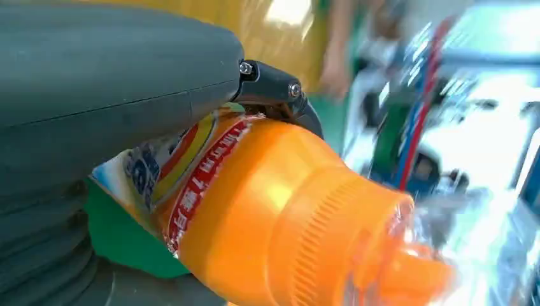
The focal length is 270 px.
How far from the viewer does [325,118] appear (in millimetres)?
701
